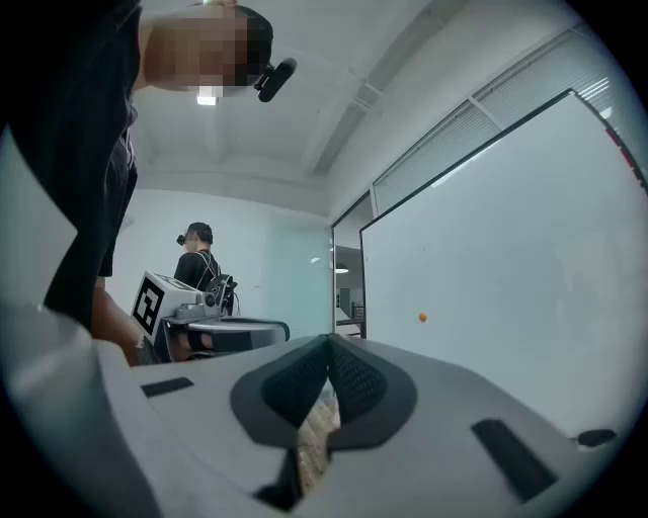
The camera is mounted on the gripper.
Prompt: what is distance of the magnet seen at (422, 316) to the camera
Measure in m. Roughly is fine. Leave out the unit.
Response: 0.5

Prompt: The spot at pixel (226, 192): more than 3 m from the lens or not? Return a boolean.
Response: false

Prompt: Does the spot at pixel (231, 265) lie beyond 4 m of the camera? Return a boolean.
Response: false

Prompt: From the camera, how far is the spot at pixel (220, 206), in m? Roughly is fine. Leave out the unit.
Response: 1.7

